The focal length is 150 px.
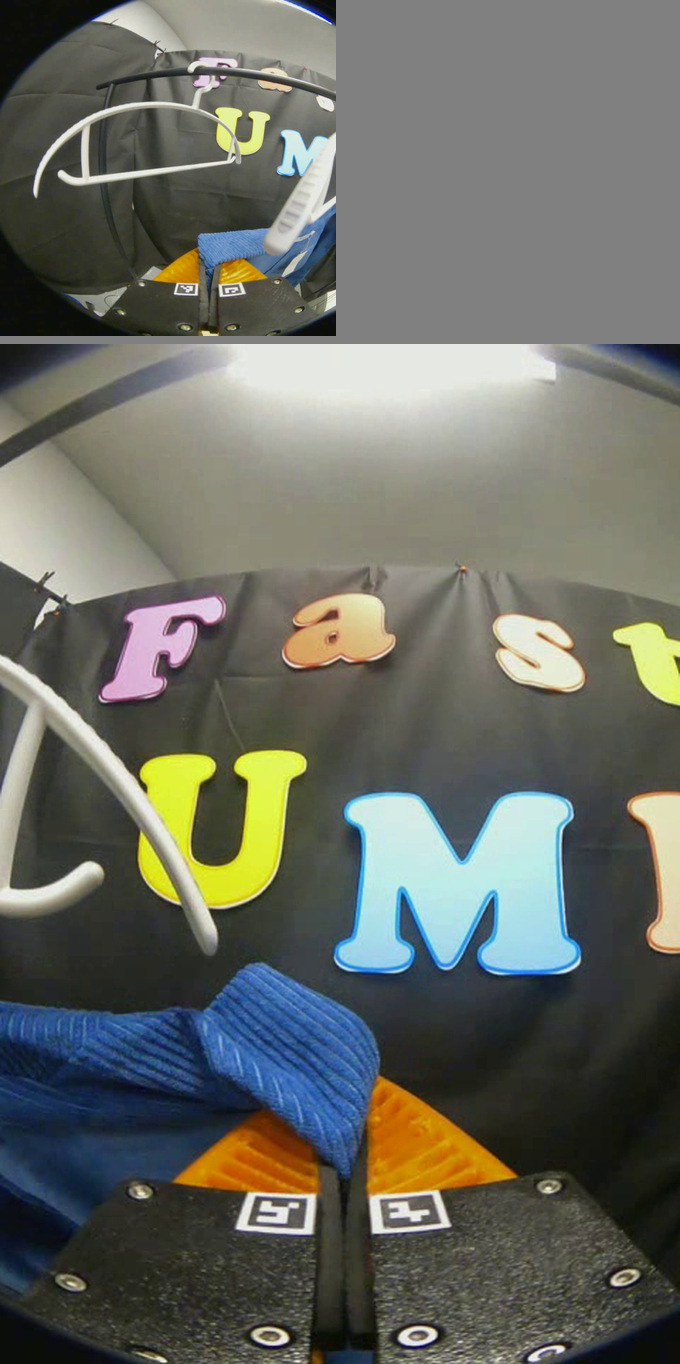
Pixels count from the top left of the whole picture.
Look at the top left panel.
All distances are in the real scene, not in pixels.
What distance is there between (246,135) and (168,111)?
50.6 cm

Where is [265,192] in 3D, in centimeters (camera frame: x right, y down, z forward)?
(53.3, 16.0, 69.2)

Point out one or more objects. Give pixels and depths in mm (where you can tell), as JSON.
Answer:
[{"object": "bare white hanger", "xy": [134, 139]}, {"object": "blue garment", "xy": [232, 245]}, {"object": "black rail", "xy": [264, 74], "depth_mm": 142}]

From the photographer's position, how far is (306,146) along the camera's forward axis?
0.57 metres

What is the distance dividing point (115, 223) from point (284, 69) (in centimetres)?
165.3

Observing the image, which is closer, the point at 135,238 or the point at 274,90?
the point at 274,90

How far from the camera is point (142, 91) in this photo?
2.946 ft

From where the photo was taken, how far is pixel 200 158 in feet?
2.73

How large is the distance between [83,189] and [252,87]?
3.945 feet

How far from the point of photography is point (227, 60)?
2.378ft

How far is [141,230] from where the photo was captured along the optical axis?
3.204 ft

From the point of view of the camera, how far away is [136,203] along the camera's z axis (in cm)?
96.6

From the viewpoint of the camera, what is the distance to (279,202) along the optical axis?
0.66m

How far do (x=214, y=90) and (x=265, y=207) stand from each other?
2.884 feet

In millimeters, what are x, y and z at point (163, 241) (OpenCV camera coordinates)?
(-67, 588, 957)

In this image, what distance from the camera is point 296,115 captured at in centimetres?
58.8

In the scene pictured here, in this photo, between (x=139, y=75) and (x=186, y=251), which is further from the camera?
(x=186, y=251)
